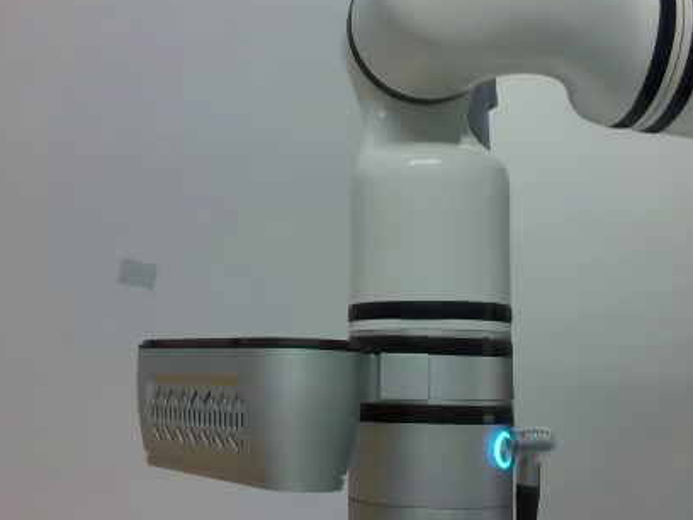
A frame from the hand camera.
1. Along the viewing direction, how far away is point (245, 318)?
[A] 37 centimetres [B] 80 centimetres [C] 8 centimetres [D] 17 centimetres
B
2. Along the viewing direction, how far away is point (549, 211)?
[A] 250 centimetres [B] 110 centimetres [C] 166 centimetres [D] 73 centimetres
A
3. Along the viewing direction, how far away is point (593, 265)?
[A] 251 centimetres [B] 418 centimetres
A
